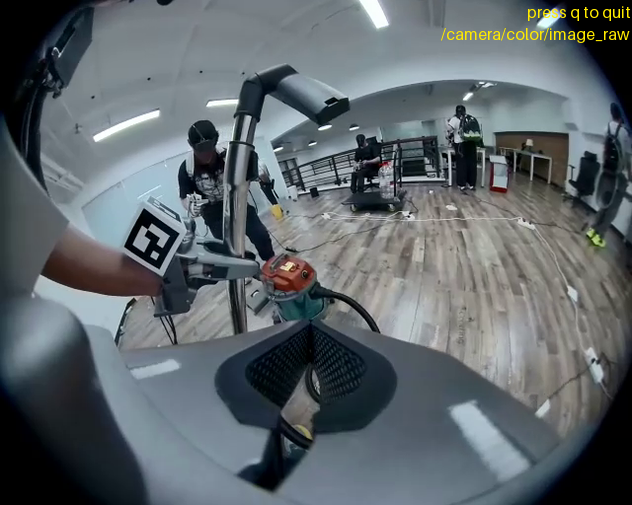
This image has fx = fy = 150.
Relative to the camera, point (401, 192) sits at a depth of 2040 mm.
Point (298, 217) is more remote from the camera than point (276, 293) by 2338 mm.
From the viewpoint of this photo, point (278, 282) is 729 mm away.
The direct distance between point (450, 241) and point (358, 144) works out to 2576 mm.
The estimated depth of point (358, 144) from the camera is 2635 mm.
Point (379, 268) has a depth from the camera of 1168 mm.
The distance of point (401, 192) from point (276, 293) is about 2298 mm.
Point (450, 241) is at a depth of 1125 mm.
